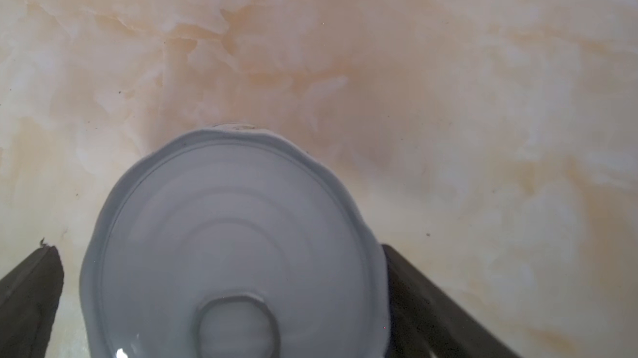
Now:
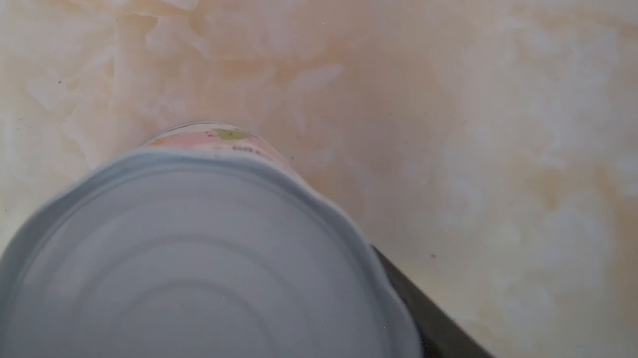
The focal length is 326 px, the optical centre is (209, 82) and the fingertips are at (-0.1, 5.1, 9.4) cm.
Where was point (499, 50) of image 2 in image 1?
[479, 62]
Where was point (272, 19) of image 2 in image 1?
[289, 40]
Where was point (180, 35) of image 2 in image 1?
[215, 54]
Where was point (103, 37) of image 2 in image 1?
[154, 57]
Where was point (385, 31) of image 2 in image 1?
[382, 49]
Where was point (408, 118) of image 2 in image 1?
[403, 119]
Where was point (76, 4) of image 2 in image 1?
[132, 31]
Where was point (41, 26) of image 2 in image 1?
[105, 48]
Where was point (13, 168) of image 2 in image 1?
[82, 161]
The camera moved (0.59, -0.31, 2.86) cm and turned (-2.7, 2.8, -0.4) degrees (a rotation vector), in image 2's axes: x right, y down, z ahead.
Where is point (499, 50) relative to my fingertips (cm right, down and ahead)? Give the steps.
In image 1: (479, 62)
Lens distortion: small
Corrected for the turn = (479, 62) rotated by (2.7, -2.8, 0.4) degrees = (454, 49)
Disparity in x = 454 - 499 = -45 px
Pixels from centre = 454 - 209 = 245 px
Depth = (focal length * move right - pixels from centre * move ahead) / disparity = (326 * 0.59 - 245 * 2.86) / (-45) = (192.34 - 700.7) / (-45) = -508.36 / (-45) = 11.3 cm
Right of the camera = (x - centre x) * depth / focal length = (499 - 209) * 11.3 / 326 = 10.1 cm
Down from the camera = (y - centre y) * depth / focal length = (50 - 82) * 11.3 / 326 = -1.1 cm
Offset = (right, down, depth) - fingertips = (10.1, -1.1, 11.3) - (-0.1, 5.1, 9.4) = (10.2, -6.2, 1.9) cm
Between the fingers? no
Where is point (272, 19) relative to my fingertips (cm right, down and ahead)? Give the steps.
In image 1: (289, 40)
Lens distortion: small
Corrected for the turn = (289, 40) rotated by (2.7, -2.8, 0.4) degrees = (273, 25)
Disparity in y = 25 - 19 = 6 px, too small to triangulate
Depth: about 11.5 cm
Right of the camera = (x - centre x) * depth / focal length = (272 - 209) * 11.5 / 326 = 2.2 cm
Down from the camera = (y - centre y) * depth / focal length = (19 - 82) * 11.5 / 326 = -2.2 cm
Offset = (right, down, depth) - fingertips = (2.2, -2.2, 11.5) - (-0.1, 5.1, 9.4) = (2.3, -7.3, 2.1) cm
Between the fingers? no
